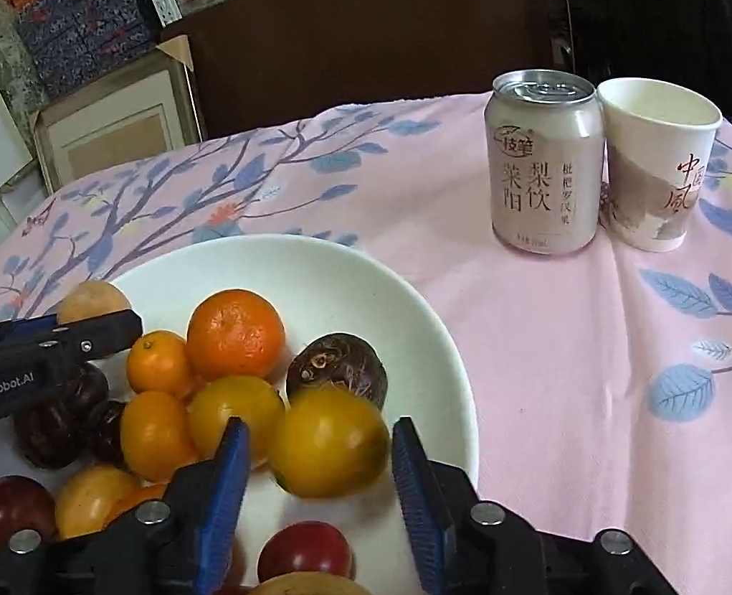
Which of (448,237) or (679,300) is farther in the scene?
(448,237)

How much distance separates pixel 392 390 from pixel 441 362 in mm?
25

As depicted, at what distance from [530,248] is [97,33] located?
1.35 meters

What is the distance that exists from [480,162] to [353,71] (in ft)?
2.32

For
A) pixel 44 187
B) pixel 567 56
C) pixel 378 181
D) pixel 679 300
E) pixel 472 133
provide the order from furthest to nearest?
1. pixel 44 187
2. pixel 567 56
3. pixel 472 133
4. pixel 378 181
5. pixel 679 300

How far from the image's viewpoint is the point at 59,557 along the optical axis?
5.7cm

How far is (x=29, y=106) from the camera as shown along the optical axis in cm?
105.2

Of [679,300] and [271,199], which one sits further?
[271,199]

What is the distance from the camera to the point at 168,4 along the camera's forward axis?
85.2 cm

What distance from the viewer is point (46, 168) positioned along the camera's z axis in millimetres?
1087

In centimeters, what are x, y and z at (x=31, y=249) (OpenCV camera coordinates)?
(-38.4, -6.2, 40.3)

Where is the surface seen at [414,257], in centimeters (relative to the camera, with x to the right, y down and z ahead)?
(2.8, -2.3, 25.3)

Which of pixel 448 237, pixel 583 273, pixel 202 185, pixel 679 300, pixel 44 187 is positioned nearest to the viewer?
pixel 679 300

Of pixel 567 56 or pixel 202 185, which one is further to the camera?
pixel 567 56

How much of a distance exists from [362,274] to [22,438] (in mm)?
190

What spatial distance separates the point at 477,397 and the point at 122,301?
0.17 m

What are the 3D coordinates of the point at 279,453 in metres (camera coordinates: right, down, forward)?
(-0.028, 0.051, 0.136)

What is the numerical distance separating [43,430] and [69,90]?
1427 mm

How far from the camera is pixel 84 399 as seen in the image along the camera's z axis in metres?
0.19

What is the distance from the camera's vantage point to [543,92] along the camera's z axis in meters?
0.19

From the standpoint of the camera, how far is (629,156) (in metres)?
0.19

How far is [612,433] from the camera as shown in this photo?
15.3 centimetres

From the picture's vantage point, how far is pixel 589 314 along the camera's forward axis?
0.20 metres
